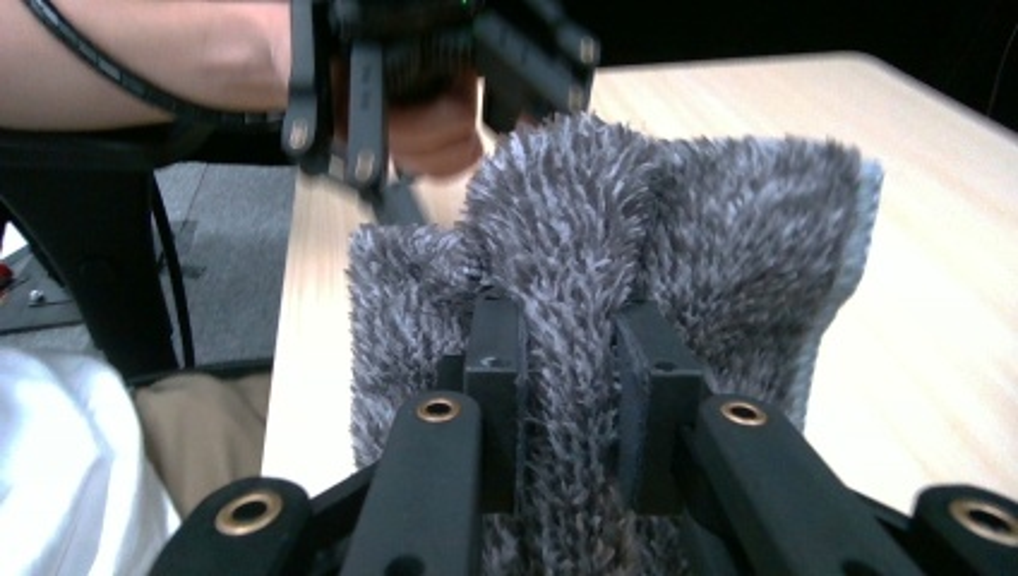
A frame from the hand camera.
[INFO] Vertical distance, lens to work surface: 0.215 m
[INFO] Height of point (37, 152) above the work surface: 0.047 m
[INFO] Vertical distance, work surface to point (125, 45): 0.115 m
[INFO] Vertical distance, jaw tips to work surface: 0.130 m
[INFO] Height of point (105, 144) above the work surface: 0.052 m
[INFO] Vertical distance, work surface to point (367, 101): 0.141 m
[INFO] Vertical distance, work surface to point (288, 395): 0.000 m
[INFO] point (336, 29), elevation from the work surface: 0.153 m
